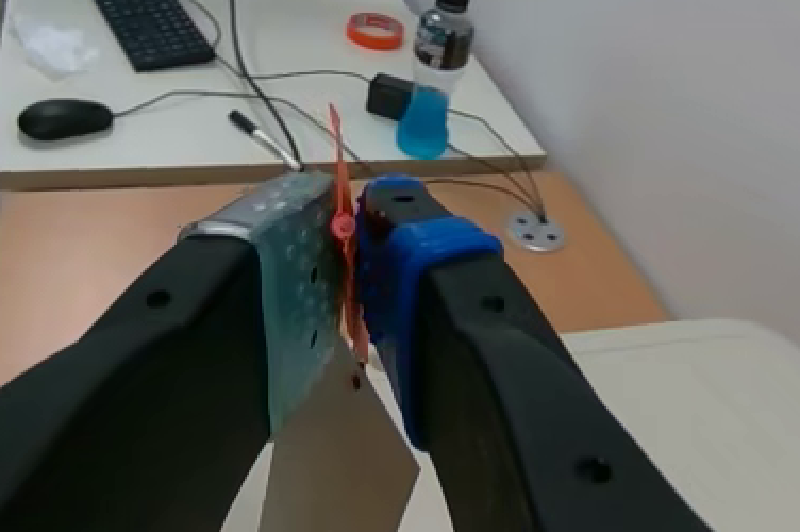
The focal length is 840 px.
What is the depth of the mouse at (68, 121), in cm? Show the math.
Real size ≈ 10.5 cm
Edges: (18, 121), (113, 121)
Size in the image = 113 - 18 = 95 px
Distance = focal length · real size / size in the image = 840 · 10.5 / 95 = 92.8 cm
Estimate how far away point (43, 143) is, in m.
0.96
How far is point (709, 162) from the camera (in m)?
0.87
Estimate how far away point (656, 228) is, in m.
0.96
